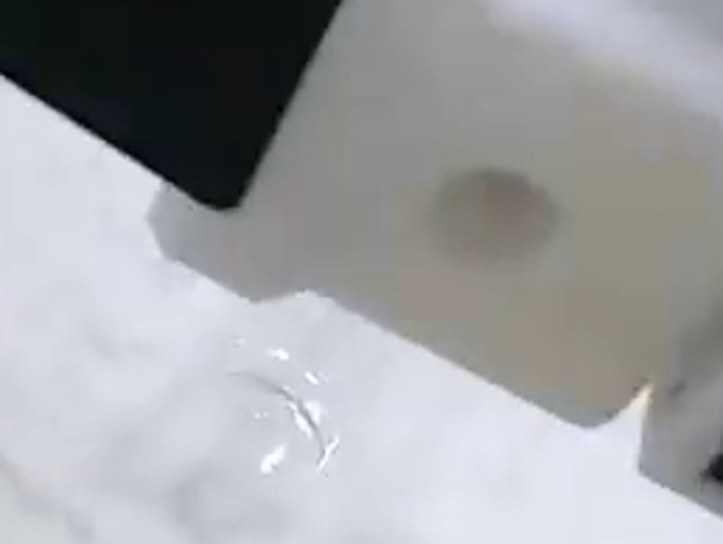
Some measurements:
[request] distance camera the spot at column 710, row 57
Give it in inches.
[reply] 4 inches.
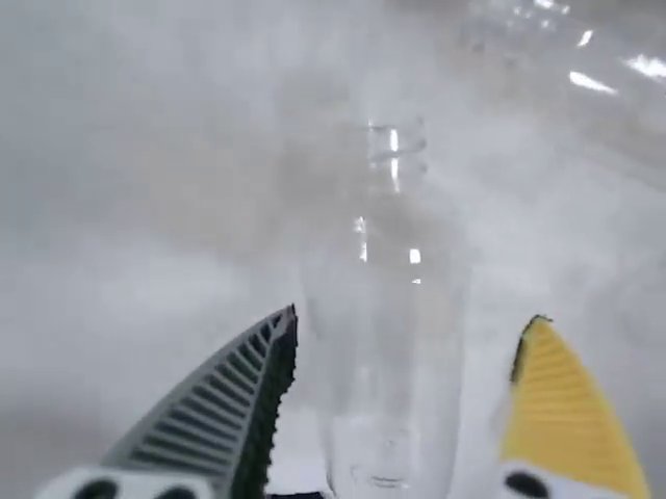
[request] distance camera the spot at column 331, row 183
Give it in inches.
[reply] 5 inches.
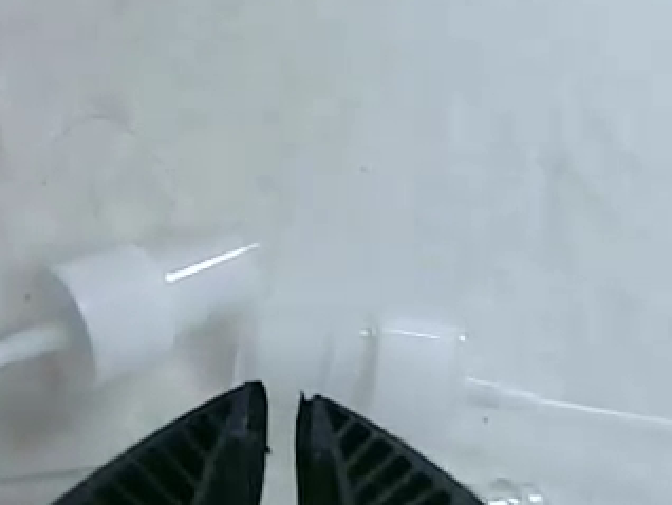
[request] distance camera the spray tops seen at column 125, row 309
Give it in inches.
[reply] 8 inches.
